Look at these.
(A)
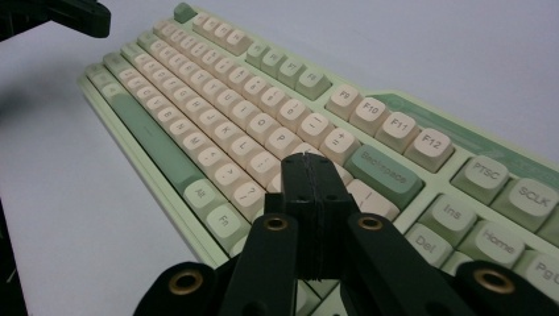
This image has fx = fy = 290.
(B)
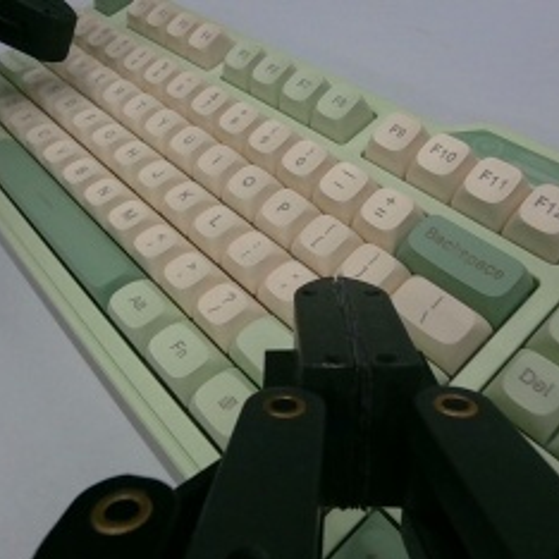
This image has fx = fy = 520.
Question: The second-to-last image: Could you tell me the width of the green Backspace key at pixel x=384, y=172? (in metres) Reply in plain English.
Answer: Close to 0.017 meters.

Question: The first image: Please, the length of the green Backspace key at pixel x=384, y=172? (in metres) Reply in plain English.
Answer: I'd say 0.036 meters.

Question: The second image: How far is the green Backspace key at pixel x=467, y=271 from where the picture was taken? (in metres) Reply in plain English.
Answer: Roughly 0.143 meters.

